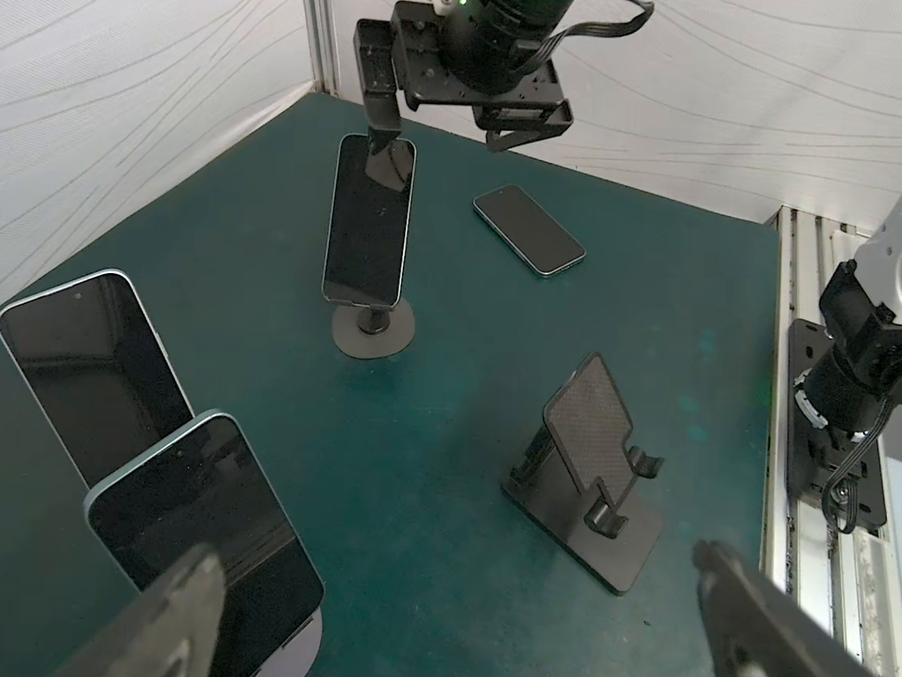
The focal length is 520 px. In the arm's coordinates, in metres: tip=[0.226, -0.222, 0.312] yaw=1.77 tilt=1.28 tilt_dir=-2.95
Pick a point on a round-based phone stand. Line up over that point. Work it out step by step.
Round-based phone stand: pixel (284, 674)
Where the gripper would land: below the picture
Gap right in the picture ≈ -0.100 m
Gap up in the picture ≈ 0.045 m
Picture right, in the arm's axes = (cos(yaw), sin(yaw)) = (cos(1.77), sin(1.77)) = (-0.198, 0.980)
Picture up, in the arm's axes = (-sin(yaw), cos(yaw)) = (-0.980, -0.198)
Move = gap right · picture right + gap up · picture up = -0.100 · (-0.198, 0.980) + 0.045 · (-0.980, -0.198) = (-0.024, -0.107) m
New position = tip + move = (0.226, -0.222) + (-0.024, -0.107) = (0.202, -0.329) m
Length of the move = √((-0.024)² + (-0.107)²) = 0.110 m
Lined up already (within 0.02 m)? 0.110 ≥ 0.02, so no
